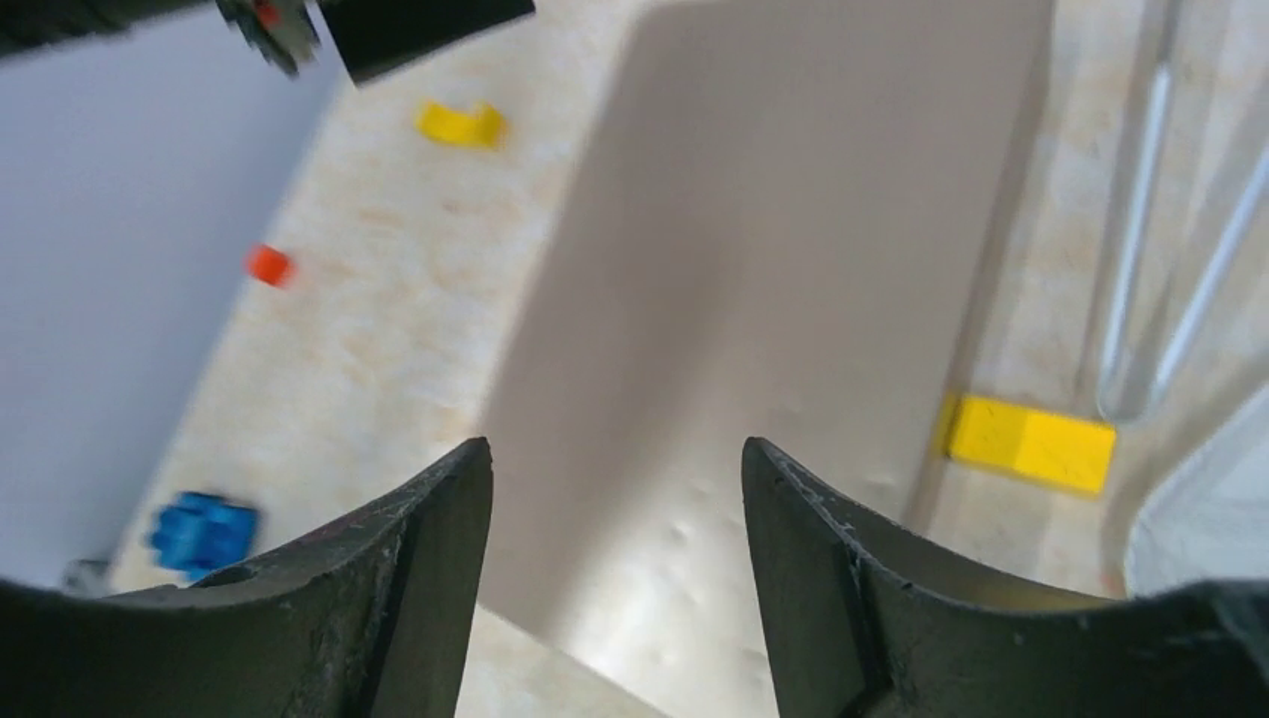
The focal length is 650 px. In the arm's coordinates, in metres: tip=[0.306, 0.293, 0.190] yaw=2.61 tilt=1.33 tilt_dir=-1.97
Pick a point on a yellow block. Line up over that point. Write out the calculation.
Yellow block: pixel (1046, 448)
Spot straight below the gripper: (767, 528)
Error right in the picture ≈ 0.095 m
Error up in the picture ≈ 0.027 m
Picture right, in the arm's axes = (cos(yaw), sin(yaw)) = (cos(2.61), sin(2.61)) = (-0.862, 0.507)
Picture up, in the arm's axes = (-sin(yaw), cos(yaw)) = (-0.507, -0.862)
Move = error right × picture right + error up × picture up = 0.095 × (-0.862, 0.507) + 0.027 × (-0.507, -0.862) = (-0.096, 0.025) m
New position = tip + move = (0.306, 0.293) + (-0.096, 0.025) = (0.210, 0.318) m
Length of the move = √((-0.096)² + 0.025²) = 0.099 m
Lined up before the move (within 0.02 m)? 0.099 ≥ 0.02, so no
